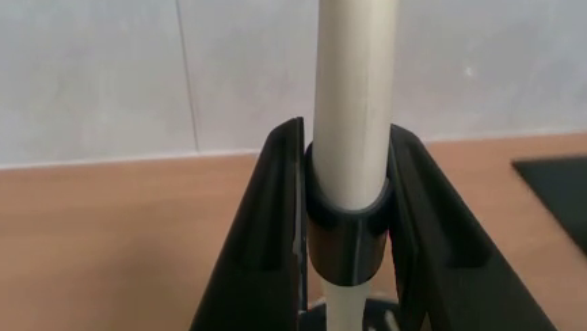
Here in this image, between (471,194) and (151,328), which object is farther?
(471,194)

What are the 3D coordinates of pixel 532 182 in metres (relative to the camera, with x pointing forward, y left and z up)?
(0.711, -0.396, -0.028)

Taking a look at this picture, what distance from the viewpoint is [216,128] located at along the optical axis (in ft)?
2.43

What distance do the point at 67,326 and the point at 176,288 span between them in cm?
11.5

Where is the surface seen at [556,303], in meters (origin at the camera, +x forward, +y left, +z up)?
(0.531, -0.327, -0.171)

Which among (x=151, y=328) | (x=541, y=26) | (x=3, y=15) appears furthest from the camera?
(x=541, y=26)

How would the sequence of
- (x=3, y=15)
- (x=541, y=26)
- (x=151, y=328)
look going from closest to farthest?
(x=151, y=328), (x=3, y=15), (x=541, y=26)

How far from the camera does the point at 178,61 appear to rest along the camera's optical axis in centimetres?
65.3

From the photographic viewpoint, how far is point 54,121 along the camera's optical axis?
69.0 cm

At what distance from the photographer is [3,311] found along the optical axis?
474 mm

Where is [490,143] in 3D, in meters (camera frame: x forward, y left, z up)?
(0.807, -0.368, 0.042)

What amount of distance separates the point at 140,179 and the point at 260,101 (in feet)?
0.72

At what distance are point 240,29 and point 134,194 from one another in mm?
278

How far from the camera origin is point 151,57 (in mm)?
641

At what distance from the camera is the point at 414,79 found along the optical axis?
728 millimetres

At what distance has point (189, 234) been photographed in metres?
0.58

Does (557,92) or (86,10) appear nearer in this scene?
(86,10)

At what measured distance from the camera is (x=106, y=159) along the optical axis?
2.389 ft

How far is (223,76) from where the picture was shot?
2.225ft

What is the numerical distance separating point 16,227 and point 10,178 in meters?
0.11

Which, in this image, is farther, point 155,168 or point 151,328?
point 155,168

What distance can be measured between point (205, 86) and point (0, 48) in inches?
10.90

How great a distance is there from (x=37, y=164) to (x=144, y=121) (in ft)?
0.60
